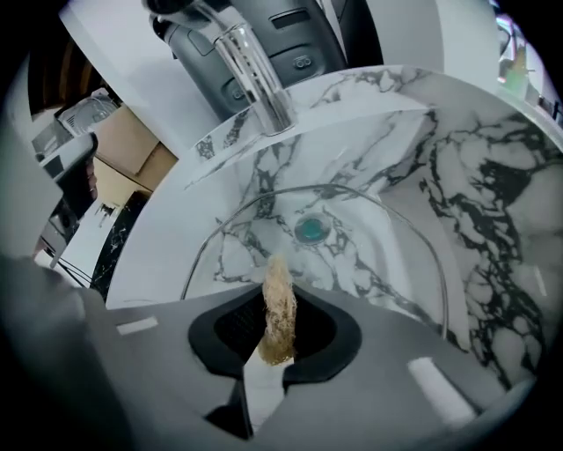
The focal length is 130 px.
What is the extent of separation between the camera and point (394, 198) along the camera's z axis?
171 millimetres

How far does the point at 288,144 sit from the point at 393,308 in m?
0.22

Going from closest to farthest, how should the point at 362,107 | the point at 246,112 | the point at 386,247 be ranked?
the point at 362,107
the point at 386,247
the point at 246,112

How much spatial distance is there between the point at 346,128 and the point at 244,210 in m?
0.21

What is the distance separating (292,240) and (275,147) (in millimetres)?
139

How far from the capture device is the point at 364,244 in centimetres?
16.1

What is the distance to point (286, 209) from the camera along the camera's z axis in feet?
0.79

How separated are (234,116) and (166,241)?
0.23 m

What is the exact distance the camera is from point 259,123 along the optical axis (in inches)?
7.05

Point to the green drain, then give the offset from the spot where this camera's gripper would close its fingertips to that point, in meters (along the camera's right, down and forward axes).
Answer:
(310, 232), offset (0.054, -0.035, 0.101)

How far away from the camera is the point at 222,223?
0.29 meters

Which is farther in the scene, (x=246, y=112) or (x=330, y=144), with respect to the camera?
(x=246, y=112)

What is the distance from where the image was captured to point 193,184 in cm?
20.0

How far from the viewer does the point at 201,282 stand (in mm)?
218

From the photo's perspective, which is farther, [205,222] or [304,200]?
[205,222]

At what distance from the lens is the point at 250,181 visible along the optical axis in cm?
19.0

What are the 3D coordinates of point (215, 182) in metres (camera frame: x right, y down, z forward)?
(-0.105, -0.060, 0.193)

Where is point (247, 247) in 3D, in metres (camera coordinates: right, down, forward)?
(-0.064, 0.051, 0.245)

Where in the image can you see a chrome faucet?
(254, 77)

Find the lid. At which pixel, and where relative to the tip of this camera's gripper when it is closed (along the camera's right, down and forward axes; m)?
[361, 263], offset (0.109, 0.002, 0.044)
